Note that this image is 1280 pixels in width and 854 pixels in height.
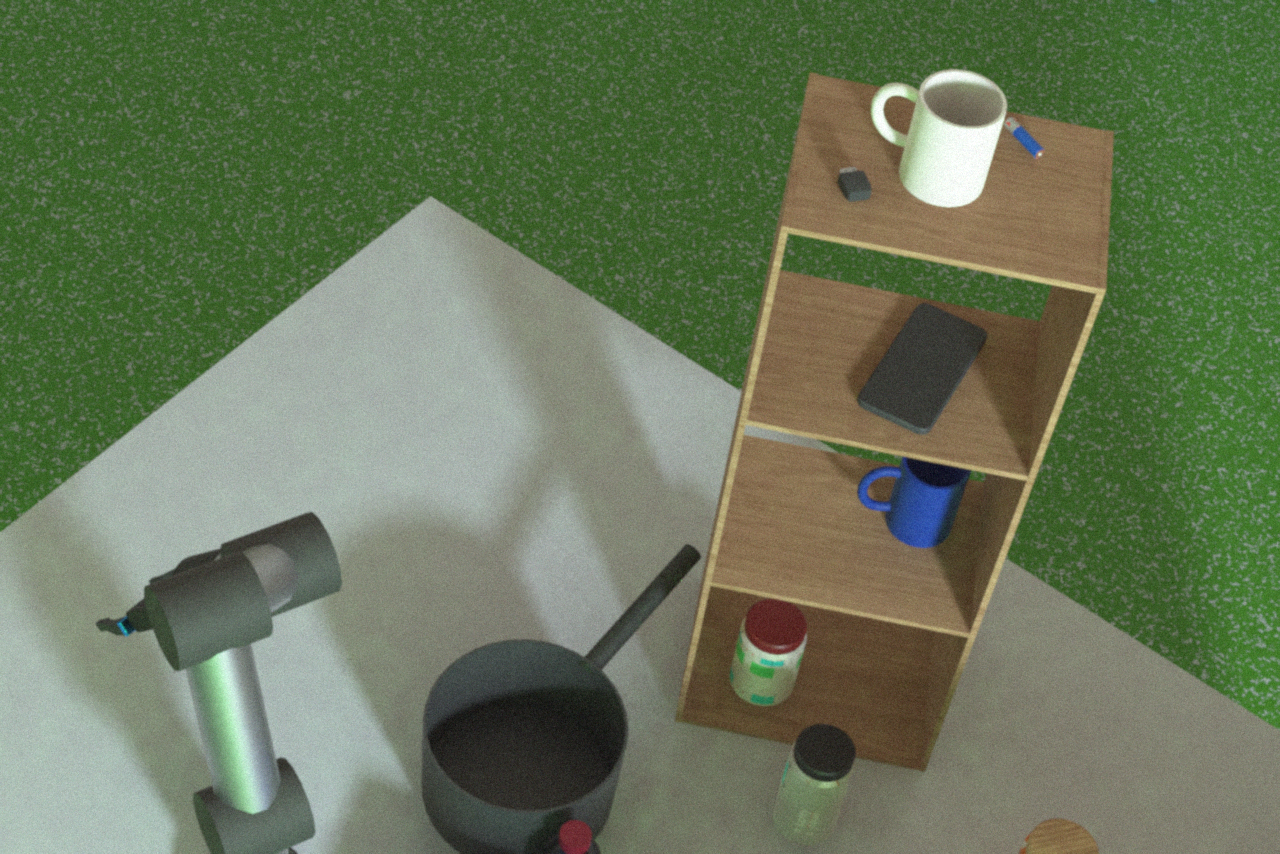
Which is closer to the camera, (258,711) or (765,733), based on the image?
(258,711)

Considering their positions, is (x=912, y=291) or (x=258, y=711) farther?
(x=912, y=291)

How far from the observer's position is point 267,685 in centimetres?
237.9

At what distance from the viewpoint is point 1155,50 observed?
4.274 meters

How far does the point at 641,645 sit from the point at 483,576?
188 mm

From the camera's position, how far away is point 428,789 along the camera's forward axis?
2.263 metres

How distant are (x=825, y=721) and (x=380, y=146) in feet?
5.828

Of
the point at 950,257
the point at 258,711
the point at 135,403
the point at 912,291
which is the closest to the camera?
the point at 950,257

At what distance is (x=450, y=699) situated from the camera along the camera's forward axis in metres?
2.322

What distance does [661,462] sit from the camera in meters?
2.629

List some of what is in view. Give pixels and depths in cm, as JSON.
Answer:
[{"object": "phone", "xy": [922, 368], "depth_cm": 209.1}, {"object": "battery", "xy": [1024, 137], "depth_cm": 194.5}]

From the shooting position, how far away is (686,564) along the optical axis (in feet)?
7.750

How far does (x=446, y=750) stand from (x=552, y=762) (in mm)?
108

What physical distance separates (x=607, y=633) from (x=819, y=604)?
23.2cm

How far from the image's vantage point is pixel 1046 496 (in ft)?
11.621

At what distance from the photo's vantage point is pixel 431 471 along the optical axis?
258.5cm

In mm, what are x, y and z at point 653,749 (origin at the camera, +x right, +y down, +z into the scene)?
(14, 331, 2379)

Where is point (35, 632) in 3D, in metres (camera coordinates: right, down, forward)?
(-0.624, 0.212, 2.390)
